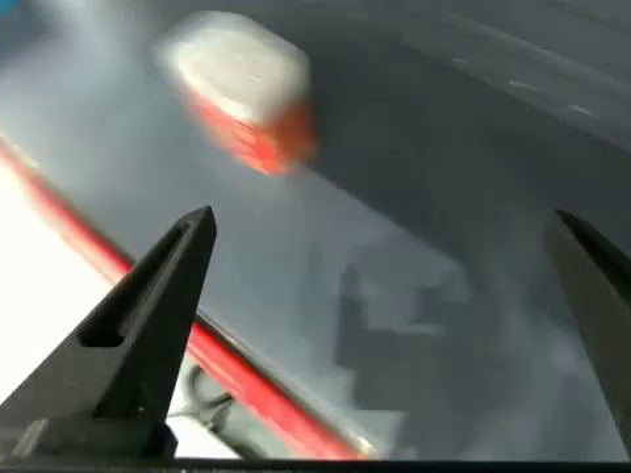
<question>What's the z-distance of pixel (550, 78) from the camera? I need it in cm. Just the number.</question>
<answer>32.0</answer>
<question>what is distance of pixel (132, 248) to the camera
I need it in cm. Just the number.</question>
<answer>33.3</answer>
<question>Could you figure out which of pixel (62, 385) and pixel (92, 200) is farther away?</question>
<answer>pixel (92, 200)</answer>
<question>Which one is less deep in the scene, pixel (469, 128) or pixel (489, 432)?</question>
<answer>pixel (489, 432)</answer>
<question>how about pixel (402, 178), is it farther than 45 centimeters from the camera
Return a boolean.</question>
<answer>false</answer>
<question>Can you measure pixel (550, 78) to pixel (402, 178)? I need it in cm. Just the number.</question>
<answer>13.5</answer>
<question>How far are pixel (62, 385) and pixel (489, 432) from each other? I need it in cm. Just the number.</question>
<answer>24.5</answer>
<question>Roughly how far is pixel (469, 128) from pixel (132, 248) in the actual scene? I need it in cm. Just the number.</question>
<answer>27.9</answer>
